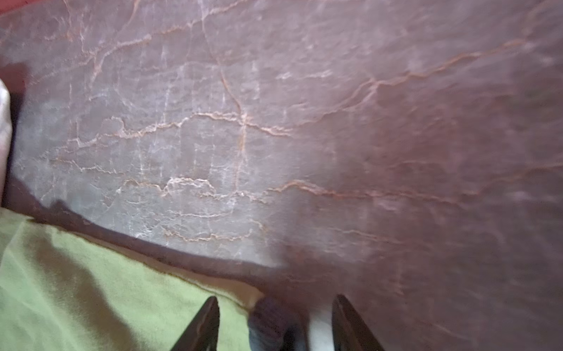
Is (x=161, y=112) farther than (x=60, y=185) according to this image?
No

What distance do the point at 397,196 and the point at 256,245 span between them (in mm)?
71

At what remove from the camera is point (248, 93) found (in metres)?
0.139

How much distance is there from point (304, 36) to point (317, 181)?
0.074m

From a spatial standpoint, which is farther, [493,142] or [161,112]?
[161,112]

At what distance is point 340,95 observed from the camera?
11.8 centimetres

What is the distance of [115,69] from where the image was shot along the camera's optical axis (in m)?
0.193

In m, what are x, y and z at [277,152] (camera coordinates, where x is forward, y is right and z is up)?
(0.127, -0.003, 0.011)

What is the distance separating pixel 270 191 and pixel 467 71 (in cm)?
9.8

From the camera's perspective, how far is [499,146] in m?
0.092

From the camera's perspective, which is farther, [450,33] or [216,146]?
[216,146]

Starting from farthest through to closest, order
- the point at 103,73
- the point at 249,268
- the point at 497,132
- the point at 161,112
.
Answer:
1. the point at 103,73
2. the point at 161,112
3. the point at 249,268
4. the point at 497,132

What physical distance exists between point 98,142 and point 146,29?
9.3cm

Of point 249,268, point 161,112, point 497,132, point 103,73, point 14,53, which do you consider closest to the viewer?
point 497,132

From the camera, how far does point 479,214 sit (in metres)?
0.092

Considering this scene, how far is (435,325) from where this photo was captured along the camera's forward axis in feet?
0.303

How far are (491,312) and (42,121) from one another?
35.9cm

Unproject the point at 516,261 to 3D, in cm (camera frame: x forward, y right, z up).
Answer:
(8.6, 8.2, -2.8)

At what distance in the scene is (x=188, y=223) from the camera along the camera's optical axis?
14.3 cm

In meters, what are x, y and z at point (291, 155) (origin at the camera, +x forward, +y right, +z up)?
(0.123, 0.005, 0.010)

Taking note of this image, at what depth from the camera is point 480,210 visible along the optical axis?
3.62 inches

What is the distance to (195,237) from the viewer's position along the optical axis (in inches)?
5.49

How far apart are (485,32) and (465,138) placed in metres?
0.041
